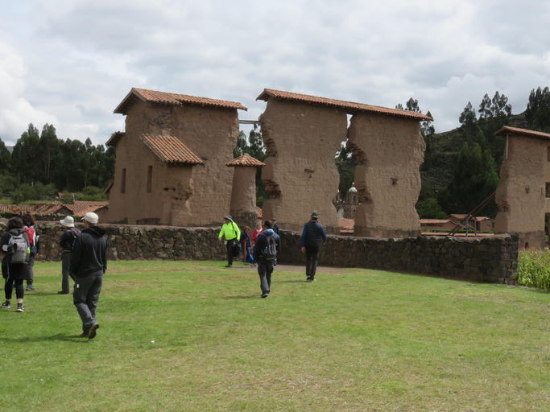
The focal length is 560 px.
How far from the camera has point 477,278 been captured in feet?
48.4

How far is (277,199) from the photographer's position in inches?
1081

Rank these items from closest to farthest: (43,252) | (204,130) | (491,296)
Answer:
(491,296) → (43,252) → (204,130)

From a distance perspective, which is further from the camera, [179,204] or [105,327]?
[179,204]

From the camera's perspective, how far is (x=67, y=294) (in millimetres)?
11410

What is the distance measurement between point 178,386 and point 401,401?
7.18ft

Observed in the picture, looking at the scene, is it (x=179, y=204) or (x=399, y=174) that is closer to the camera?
(x=179, y=204)

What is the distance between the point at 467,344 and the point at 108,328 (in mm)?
5070

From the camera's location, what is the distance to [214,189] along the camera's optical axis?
27.2m

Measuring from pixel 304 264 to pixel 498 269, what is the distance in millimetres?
8156

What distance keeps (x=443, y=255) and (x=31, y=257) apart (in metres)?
11.0

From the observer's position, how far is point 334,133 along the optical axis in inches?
1139

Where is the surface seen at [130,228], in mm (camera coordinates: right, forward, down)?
(-4927, 19077, 757)

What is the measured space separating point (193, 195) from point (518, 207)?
60.3ft

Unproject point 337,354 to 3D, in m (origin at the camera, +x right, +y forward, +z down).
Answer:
(0.76, 6.80, 1.82)

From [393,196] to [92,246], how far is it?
24.3 m

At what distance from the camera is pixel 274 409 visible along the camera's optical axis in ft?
16.2

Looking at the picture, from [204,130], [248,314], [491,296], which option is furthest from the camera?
[204,130]

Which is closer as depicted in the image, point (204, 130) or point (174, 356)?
point (174, 356)

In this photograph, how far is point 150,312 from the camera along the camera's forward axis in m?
9.56

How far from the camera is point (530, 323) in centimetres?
862

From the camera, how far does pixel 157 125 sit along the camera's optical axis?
84.6 ft

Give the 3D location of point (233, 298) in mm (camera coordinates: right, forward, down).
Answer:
(-832, 11272, 1884)
